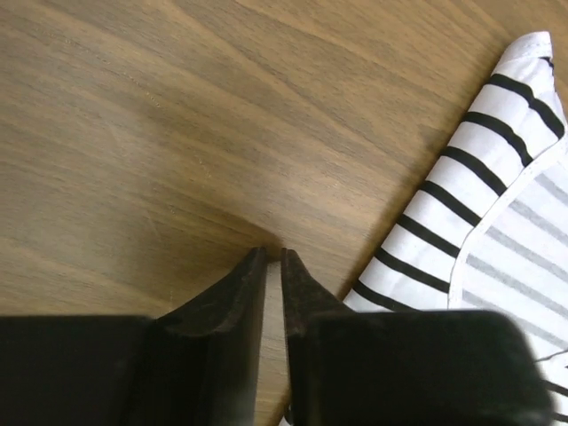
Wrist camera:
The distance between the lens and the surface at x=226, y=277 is 10.8 centimetres.
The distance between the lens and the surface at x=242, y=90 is 13.5 centimetres.
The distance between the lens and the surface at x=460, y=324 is 3.4 centimetres.
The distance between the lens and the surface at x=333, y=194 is 15.5 centimetres.
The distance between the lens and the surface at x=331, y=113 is 14.6 centimetres.
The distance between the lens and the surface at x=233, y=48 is 13.0 centimetres.
